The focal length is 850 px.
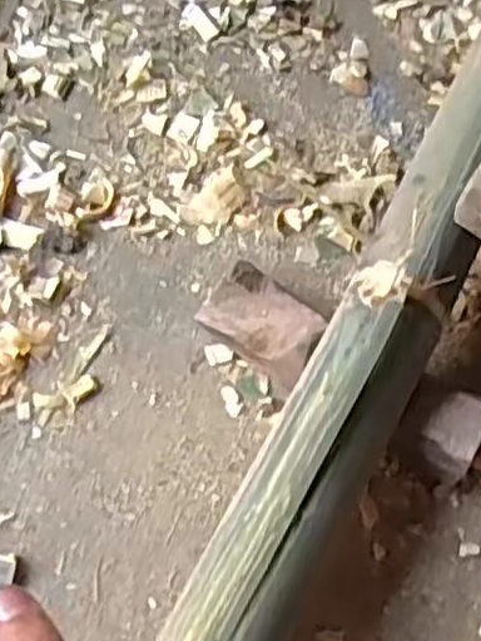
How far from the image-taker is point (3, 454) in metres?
0.473

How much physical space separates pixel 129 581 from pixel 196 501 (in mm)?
53

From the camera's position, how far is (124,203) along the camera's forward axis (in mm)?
528

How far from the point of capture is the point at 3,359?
1.585 ft

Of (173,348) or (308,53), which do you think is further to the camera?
(308,53)

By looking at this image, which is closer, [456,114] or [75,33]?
[456,114]

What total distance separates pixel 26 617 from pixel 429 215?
262 millimetres

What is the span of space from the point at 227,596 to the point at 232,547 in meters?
0.021

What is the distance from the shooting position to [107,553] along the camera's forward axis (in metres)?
0.462

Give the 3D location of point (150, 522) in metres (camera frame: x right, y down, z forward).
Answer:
(-0.048, 0.107, 0.469)

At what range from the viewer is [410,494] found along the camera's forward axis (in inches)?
18.82

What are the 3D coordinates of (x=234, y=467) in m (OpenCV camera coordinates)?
(-0.003, 0.080, 0.481)

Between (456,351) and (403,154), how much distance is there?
13.3 cm

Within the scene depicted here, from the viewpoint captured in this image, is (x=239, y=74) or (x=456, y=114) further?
(x=239, y=74)

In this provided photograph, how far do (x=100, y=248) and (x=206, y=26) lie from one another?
0.580 feet

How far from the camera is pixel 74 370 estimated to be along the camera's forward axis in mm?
491

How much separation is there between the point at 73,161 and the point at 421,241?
9.35 inches

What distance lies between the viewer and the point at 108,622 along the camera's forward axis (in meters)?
0.451

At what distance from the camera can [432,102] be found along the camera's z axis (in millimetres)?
558

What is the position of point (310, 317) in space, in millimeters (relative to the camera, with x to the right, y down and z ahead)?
(39, -2, 474)

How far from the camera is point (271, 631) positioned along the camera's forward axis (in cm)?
39.8
